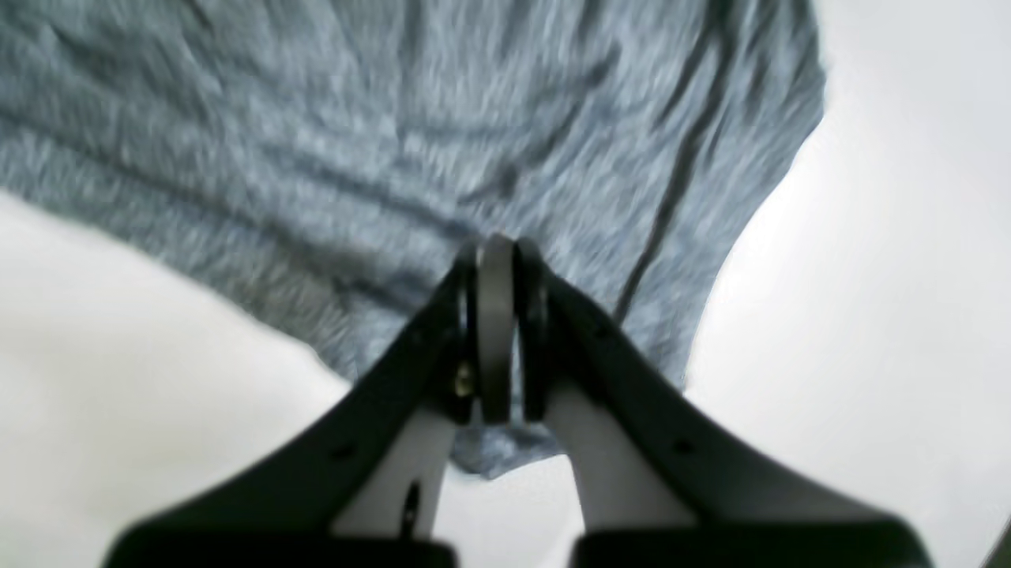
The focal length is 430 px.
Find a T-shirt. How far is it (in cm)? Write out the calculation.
Pixel: (355, 142)
Edge pixels: (18, 194), (768, 194)
Apparent size = 768 - 18 = 750 px
True size ≈ 34.3 cm
Depth = focal length * true size / apparent size = 430 * 34.3 / 750 = 19.7 cm
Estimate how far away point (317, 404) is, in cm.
20.7
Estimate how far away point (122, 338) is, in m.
0.19
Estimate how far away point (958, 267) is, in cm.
25.8
